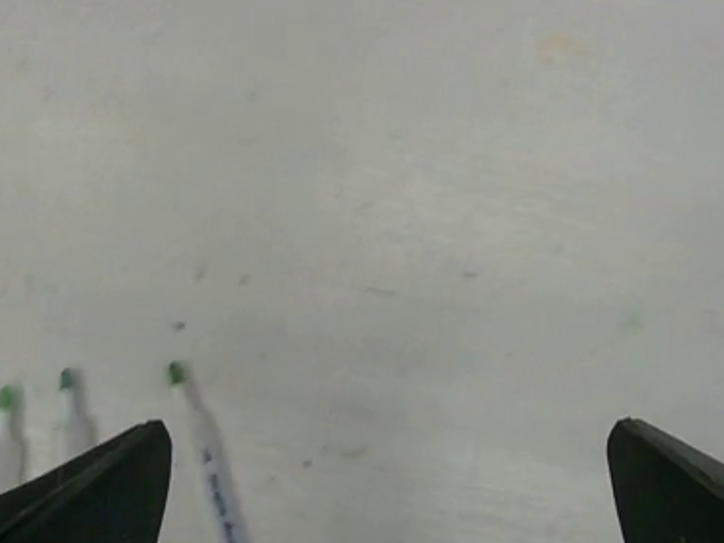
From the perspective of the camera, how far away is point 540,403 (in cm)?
27.3

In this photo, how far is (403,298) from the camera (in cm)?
27.3

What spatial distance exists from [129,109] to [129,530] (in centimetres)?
18.3

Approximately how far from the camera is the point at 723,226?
0.277 m

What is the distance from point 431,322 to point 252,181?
80mm

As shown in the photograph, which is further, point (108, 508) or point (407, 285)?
point (407, 285)

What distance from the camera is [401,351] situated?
0.273 meters

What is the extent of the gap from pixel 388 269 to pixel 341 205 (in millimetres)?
28

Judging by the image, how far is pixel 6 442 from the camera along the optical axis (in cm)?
26.8

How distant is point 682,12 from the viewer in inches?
11.00

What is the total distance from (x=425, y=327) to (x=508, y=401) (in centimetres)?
4.1

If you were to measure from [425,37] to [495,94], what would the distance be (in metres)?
0.032

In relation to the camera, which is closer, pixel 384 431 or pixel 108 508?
pixel 108 508

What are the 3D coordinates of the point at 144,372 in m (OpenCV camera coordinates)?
(-0.076, 0.036, 0.270)

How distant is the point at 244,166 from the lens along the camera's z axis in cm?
27.3

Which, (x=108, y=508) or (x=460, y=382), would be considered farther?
(x=460, y=382)

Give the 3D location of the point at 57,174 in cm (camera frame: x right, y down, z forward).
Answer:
(-10.5, -3.3, 27.2)

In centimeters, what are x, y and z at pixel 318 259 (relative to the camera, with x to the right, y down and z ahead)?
(-1.5, -0.4, 27.3)

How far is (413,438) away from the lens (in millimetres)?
272

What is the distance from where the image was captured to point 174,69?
10.78 inches

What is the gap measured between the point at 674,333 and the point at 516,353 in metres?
0.059
